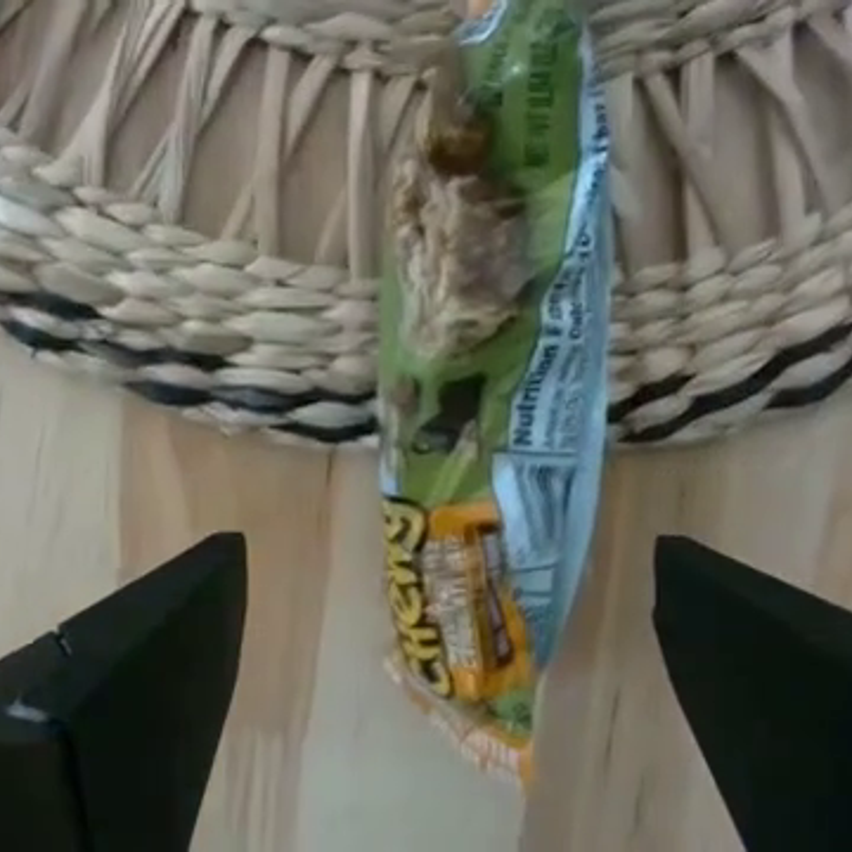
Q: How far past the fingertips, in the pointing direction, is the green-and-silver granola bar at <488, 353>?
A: approx. 1.4 cm
